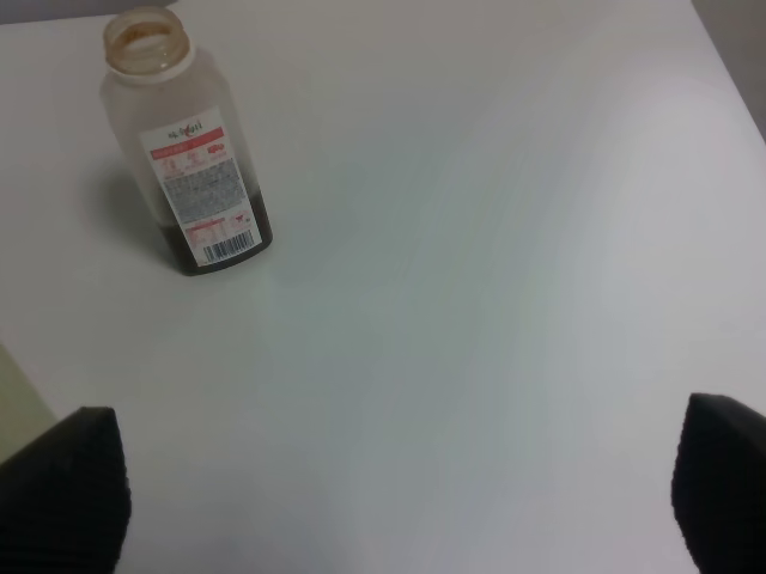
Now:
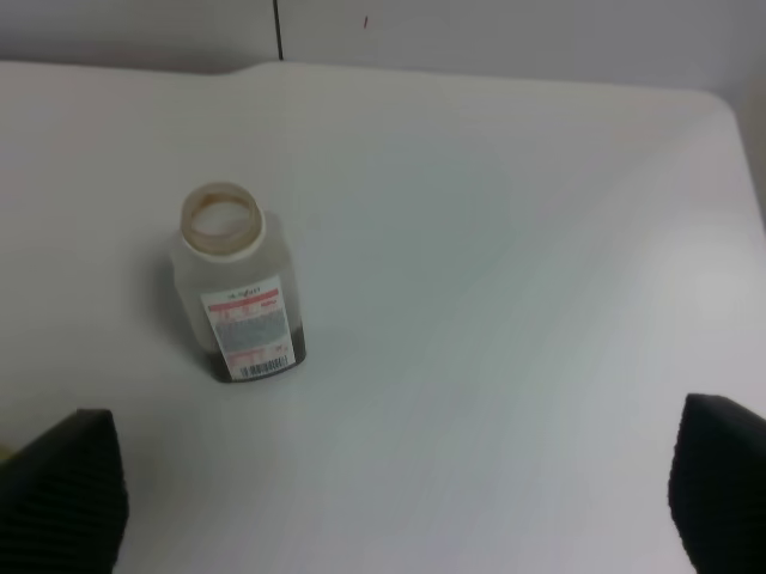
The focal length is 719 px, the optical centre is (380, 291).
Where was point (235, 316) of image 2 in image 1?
[182, 166]
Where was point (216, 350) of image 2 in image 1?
[172, 223]
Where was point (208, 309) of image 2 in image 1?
[151, 156]
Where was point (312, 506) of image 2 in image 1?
[296, 371]
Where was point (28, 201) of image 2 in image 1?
out of view
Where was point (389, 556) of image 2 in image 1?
[383, 405]
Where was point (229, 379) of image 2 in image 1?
[194, 268]
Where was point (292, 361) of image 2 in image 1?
[258, 241]
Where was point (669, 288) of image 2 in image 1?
[642, 130]
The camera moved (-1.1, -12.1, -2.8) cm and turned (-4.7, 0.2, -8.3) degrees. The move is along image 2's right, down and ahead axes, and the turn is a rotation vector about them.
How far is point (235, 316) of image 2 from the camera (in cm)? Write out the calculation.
In image 1: (182, 166)
Lens distortion: small
With the camera's turn undone = (182, 166) rotated by (4.7, -0.2, 8.3) degrees = (200, 76)
Disparity in y = 76 - 316 = -240 px
Pixels from centre = 76 - 291 = -215 px
Depth = (focal length × move down - pixels from centre × move ahead) / disparity = (719 × (-12.1) - (-215) × (-2.8)) / (-240) = (-8699.9 - 602) / (-240) = -9301.9 / (-240) = 38.8 cm
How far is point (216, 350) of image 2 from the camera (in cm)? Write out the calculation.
In image 1: (172, 223)
Lens distortion: small
With the camera's turn undone = (172, 223) rotated by (4.7, -0.2, 8.3) degrees = (183, 133)
Disparity in y = 133 - 350 = -217 px
Pixels from centre = 133 - 291 = -158 px
Depth = (focal length × move down - pixels from centre × move ahead) / disparity = (719 × (-12.1) - (-158) × (-2.8)) / (-217) = (-8699.9 - 442.4) / (-217) = -9142.3 / (-217) = 42.1 cm
